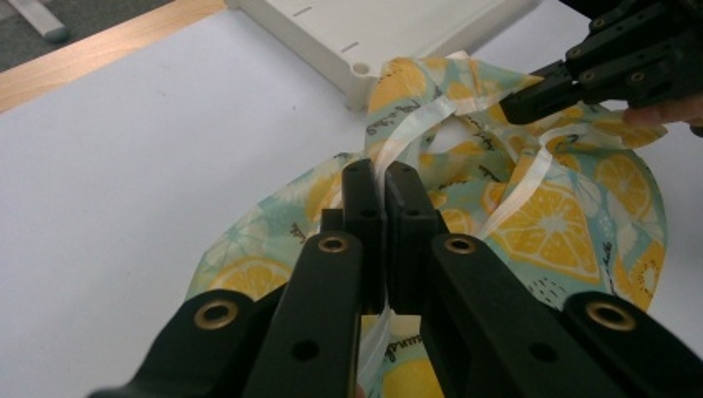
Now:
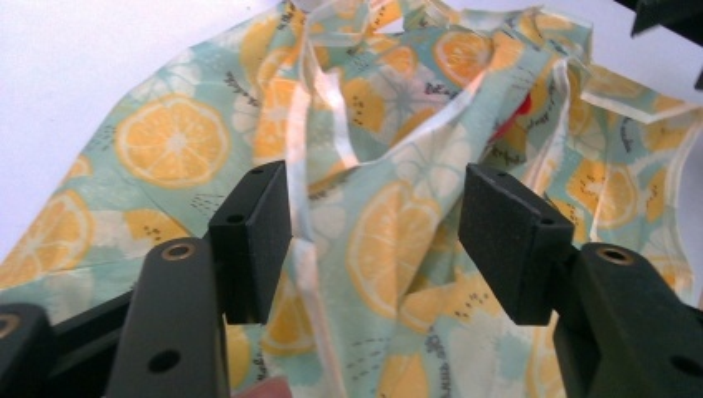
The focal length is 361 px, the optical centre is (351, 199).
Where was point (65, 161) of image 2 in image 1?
[147, 320]
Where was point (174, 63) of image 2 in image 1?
[243, 223]
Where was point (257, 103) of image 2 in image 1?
hidden
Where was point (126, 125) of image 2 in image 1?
hidden
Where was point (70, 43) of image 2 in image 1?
[131, 178]
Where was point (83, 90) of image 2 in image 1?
[151, 233]
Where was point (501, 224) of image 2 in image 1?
on the gripper
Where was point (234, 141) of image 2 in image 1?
hidden
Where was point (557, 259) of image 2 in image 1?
on the gripper
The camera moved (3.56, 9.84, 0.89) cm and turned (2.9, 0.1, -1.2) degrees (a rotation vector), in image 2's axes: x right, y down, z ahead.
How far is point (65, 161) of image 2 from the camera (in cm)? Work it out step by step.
Match in image 1: (147, 320)
Lens distortion: small
Corrected for the turn = (147, 320) rotated by (-2.9, -0.1, 1.2) degrees = (140, 336)
Disparity in y = 336 − 161 = 175 px
Pixels from centre = 336 − 199 = 137 px
Depth = (focal length × move down − pixels from centre × move ahead) / disparity = (361 × 9.84 − 137 × 0.89) / 175 = (3552.24 − 121.93) / 175 = 3430.31 / 175 = 19.6 cm
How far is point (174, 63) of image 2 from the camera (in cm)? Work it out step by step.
Match in image 1: (243, 223)
Lens distortion: small
Corrected for the turn = (243, 223) rotated by (-2.9, -0.1, 1.2) degrees = (241, 239)
Disparity in y = 239 − 63 = 176 px
Pixels from centre = 239 − 199 = 40 px
Depth = (focal length × move down − pixels from centre × move ahead) / disparity = (361 × 9.84 − 40 × 0.89) / 176 = (3552.24 − 35.6) / 176 = 3516.64 / 176 = 20.0 cm
